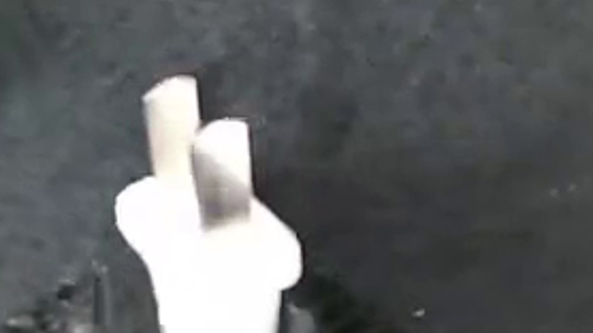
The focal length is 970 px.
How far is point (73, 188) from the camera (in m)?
0.124
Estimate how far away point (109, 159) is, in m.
0.122
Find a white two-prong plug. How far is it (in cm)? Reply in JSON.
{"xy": [220, 257], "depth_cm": 11.7}
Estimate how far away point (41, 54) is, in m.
0.115
